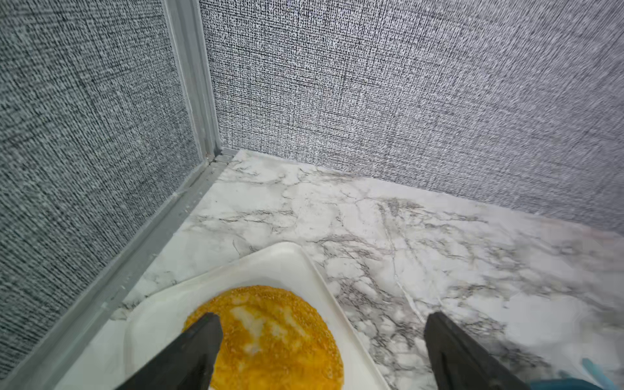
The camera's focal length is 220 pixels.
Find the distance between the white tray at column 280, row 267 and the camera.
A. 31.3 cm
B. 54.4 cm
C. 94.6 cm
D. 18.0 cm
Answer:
A
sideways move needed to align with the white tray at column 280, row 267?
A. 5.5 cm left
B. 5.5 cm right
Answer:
A
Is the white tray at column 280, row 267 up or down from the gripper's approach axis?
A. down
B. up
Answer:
A
